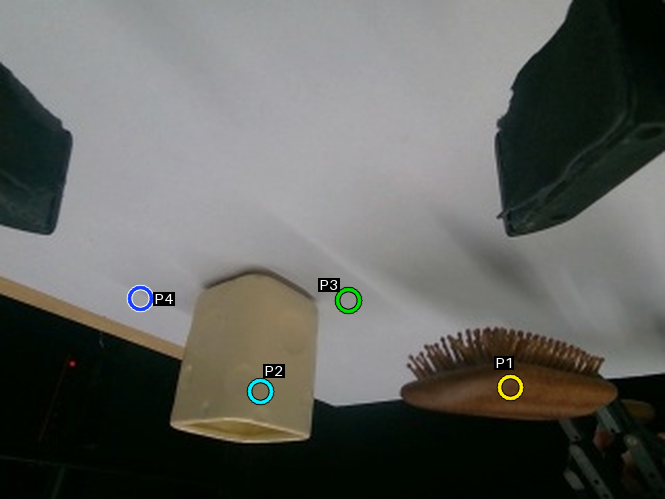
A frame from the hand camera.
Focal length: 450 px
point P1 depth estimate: 23.9 centimeters
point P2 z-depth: 29.5 centimeters
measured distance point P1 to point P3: 16.8 centimeters
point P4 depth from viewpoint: 39.9 centimeters
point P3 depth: 38.3 centimeters
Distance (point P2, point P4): 17.0 centimeters
